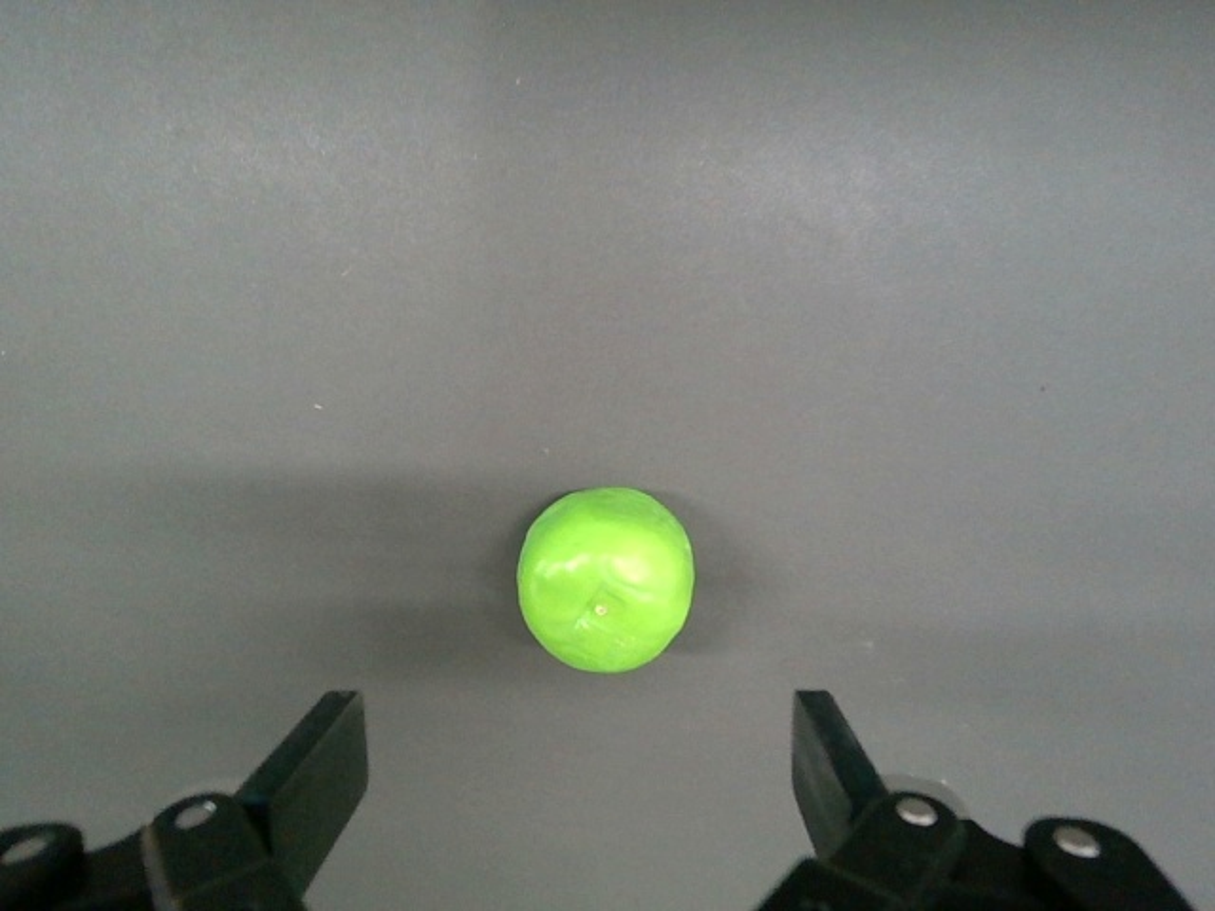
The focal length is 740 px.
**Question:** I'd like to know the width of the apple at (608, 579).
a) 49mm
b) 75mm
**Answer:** b) 75mm

